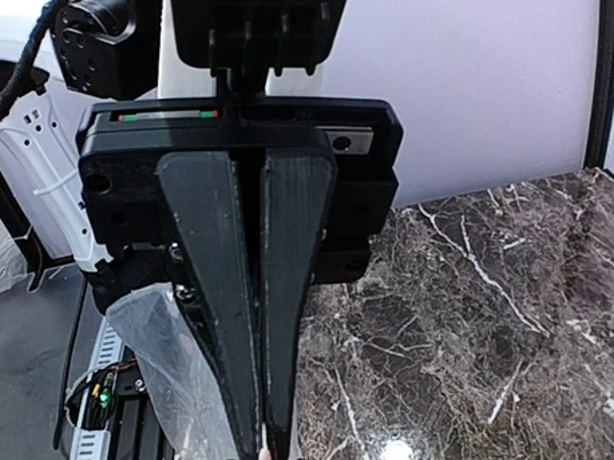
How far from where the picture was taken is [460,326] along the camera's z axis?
1.627 feet

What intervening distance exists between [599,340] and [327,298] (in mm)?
337

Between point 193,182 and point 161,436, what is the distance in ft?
1.377

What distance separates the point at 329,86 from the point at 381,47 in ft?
0.296

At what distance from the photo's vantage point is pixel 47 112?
0.387 metres

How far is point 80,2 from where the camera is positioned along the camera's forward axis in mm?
204

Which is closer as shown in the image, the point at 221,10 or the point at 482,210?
the point at 221,10

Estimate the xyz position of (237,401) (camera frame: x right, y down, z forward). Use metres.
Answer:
(-0.015, 0.039, 0.097)

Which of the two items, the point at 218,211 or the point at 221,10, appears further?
the point at 218,211

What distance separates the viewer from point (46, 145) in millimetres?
390

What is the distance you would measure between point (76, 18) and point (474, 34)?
1.797 feet

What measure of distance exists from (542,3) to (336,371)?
0.586m

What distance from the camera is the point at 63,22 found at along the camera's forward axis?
20.8cm

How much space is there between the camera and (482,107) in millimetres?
653

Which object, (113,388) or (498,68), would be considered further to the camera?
(498,68)

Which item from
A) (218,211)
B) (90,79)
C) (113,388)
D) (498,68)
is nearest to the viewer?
(218,211)

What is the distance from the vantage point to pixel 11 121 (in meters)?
0.361

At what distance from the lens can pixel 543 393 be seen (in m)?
0.409

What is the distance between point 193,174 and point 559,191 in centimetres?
69.4

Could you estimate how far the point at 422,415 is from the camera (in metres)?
0.420

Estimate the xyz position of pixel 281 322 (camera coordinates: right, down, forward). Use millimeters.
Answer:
(-6, 21, 104)

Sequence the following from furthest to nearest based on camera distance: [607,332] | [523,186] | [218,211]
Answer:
[523,186] → [607,332] → [218,211]

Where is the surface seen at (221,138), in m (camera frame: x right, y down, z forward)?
(-0.023, -0.025, 0.120)
